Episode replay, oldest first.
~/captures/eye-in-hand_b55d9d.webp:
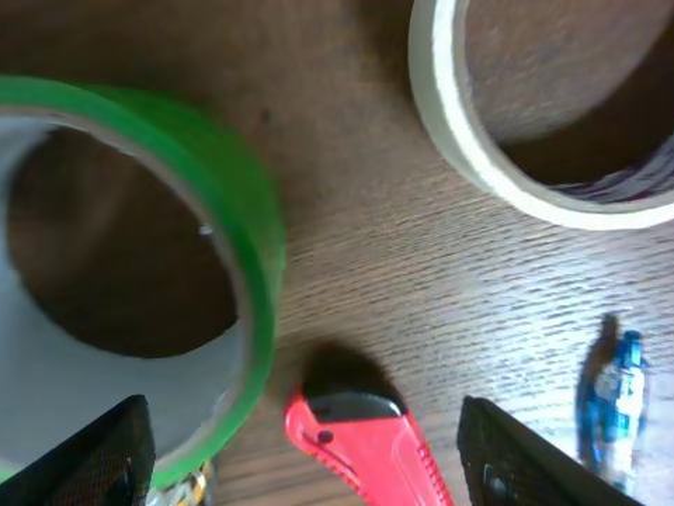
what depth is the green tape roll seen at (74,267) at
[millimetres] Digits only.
132
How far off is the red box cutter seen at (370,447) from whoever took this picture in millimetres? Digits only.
141
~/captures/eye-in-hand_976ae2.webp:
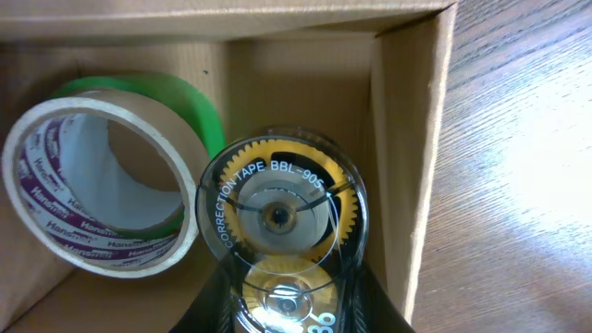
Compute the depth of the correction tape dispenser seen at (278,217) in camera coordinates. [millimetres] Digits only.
85
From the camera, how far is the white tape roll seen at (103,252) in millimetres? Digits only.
157
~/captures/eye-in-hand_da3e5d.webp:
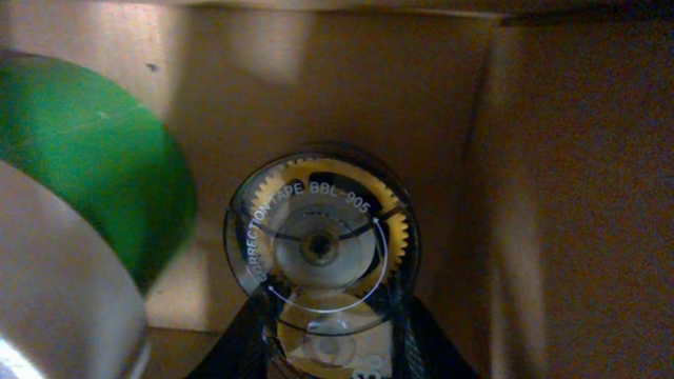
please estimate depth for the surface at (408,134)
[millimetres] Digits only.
111
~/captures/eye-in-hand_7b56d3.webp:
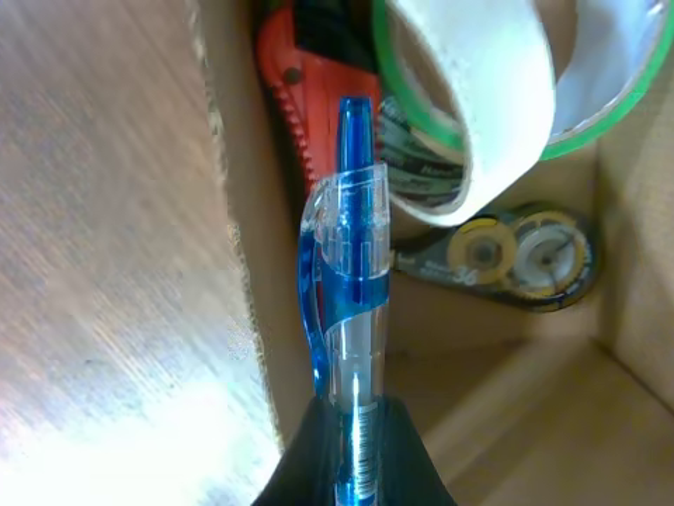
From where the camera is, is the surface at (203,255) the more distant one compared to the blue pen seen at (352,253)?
yes
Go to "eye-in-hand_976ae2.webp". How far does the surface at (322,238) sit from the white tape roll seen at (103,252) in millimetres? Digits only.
133
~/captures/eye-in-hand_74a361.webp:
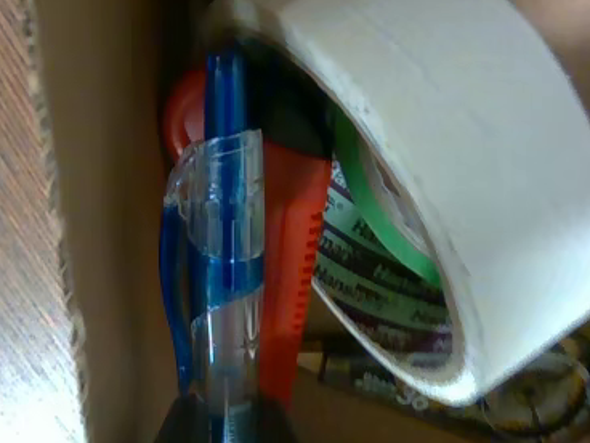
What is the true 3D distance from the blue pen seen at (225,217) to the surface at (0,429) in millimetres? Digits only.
170
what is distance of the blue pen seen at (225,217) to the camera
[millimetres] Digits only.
77
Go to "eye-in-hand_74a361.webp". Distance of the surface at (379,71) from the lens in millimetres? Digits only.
70
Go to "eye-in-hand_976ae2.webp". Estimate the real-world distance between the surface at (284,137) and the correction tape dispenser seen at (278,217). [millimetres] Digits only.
23
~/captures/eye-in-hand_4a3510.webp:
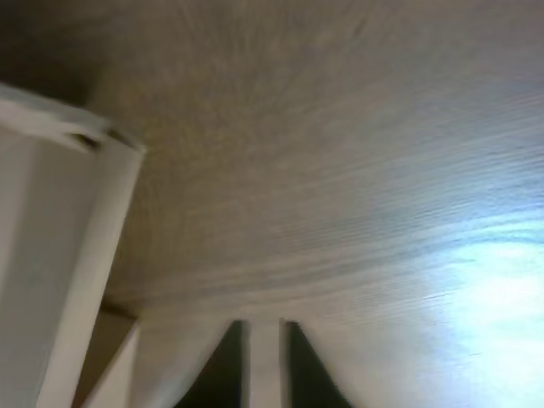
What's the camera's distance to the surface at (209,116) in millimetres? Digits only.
189
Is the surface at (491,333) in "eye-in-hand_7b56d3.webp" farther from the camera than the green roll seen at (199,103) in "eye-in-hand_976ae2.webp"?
yes
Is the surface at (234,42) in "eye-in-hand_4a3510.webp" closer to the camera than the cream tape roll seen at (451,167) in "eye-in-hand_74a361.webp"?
no
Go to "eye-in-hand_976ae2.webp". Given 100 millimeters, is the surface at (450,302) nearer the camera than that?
no
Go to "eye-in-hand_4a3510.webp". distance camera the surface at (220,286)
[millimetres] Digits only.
223
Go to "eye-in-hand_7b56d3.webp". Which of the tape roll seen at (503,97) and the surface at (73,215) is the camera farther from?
surface at (73,215)
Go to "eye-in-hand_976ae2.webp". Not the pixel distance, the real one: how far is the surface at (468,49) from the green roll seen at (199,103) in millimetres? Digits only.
159
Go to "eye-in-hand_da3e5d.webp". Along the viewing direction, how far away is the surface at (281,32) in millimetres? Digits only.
101
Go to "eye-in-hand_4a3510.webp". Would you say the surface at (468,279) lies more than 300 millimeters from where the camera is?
no
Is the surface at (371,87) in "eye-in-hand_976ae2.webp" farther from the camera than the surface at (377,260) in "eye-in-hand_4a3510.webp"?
no
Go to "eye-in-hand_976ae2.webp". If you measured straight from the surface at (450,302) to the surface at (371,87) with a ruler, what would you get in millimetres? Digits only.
181
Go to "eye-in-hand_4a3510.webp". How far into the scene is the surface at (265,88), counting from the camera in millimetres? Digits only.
183
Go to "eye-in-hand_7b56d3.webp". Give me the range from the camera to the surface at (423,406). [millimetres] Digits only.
180
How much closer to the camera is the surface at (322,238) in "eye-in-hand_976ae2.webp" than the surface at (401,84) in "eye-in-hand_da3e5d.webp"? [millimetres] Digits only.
21
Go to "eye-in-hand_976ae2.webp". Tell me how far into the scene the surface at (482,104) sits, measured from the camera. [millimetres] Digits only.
180
